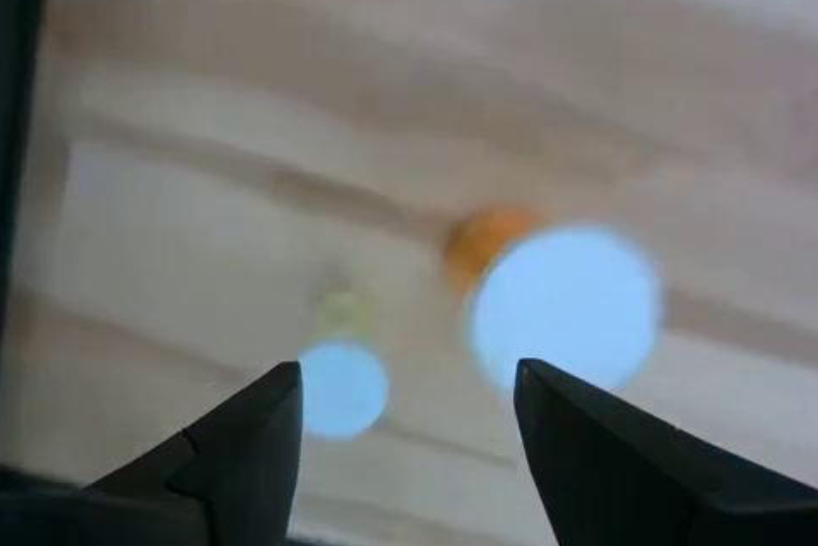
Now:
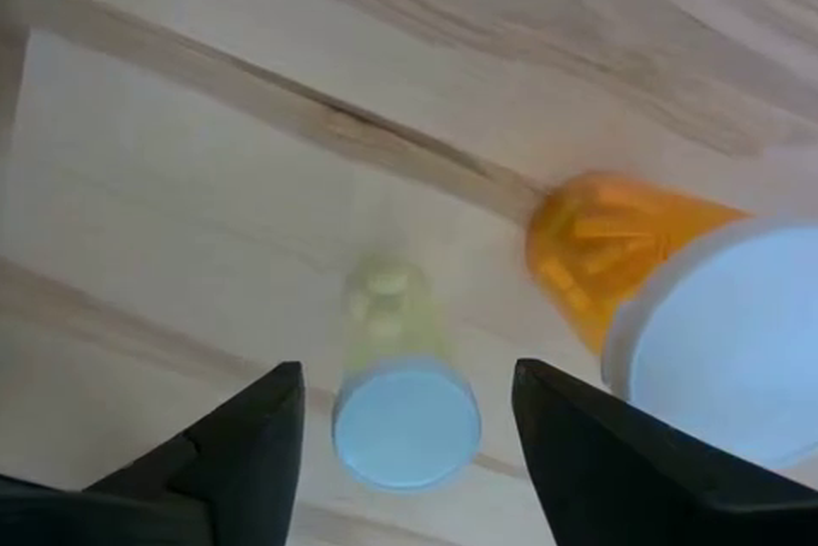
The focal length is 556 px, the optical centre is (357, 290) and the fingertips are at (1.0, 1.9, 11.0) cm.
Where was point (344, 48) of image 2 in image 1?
[298, 133]
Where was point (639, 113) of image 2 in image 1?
[519, 162]
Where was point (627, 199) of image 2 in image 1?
[508, 225]
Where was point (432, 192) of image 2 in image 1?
[367, 229]
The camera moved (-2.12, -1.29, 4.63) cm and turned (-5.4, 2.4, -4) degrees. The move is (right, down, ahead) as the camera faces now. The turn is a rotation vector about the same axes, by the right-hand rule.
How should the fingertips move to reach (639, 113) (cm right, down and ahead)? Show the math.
Match in image 1: (519, 162)
Lens distortion: small
Without the rotation = (519, 162) rotated by (5.4, -2.4, 4) degrees = (508, 118)
Parallax in x = 508 − 639 = -131 px
Pixels from centre = 508 − 357 = 151 px
Depth = (focal length × move right − pixels from centre × move ahead) / parallax = (556 × (-2.12) − 151 × 4.63) / (-131) = (-1178.72 − 699.13) / (-131) = -1877.85 / (-131) = 14.3 cm
Right of the camera = (x − centre x) × depth / focal length = (639 − 357) × 14.3 / 556 = 7.3 cm
Down from the camera = (y − centre y) × depth / focal length = (113 − 290) × 14.3 / 556 = -4.6 cm
Offset = (right, down, depth) − fingertips = (7.3, -4.6, 14.3) − (1.0, 1.9, 11.0) = (6.3, -6.5, 3.3) cm
If I closed now, would that point be between the fingertips? no
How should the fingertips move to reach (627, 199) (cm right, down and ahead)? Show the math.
Match in image 1: (508, 225)
Lens distortion: small
Without the rotation = (508, 225) rotated by (5.4, -2.4, 4) degrees = (491, 182)
Parallax in x = 491 − 627 = -136 px
Pixels from centre = 491 − 357 = 134 px
Depth = (focal length × move right − pixels from centre × move ahead) / parallax = (556 × (-2.12) − 134 × 4.63) / (-136) = (-1178.72 − 620.42) / (-136) = -1799.14 / (-136) = 13.2 cm
Right of the camera = (x − centre x) × depth / focal length = (627 − 357) × 13.2 / 556 = 6.4 cm
Down from the camera = (y − centre y) × depth / focal length = (199 − 290) × 13.2 / 556 = -2.2 cm
Offset = (right, down, depth) − fingertips = (6.4, -2.2, 13.2) − (1.0, 1.9, 11.0) = (5.4, -4.1, 2.2) cm
If I closed now, would that point be between the fingertips? no
